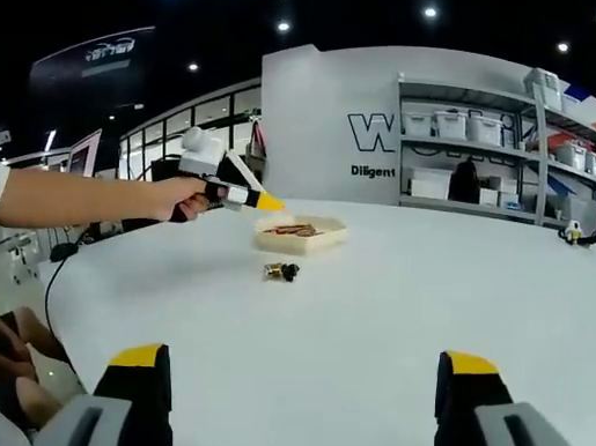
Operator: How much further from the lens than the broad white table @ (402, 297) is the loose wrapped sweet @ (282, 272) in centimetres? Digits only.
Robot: 6.4
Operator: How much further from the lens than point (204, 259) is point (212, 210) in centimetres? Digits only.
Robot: 56.3
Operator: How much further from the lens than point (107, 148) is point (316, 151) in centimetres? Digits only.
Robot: 86.7
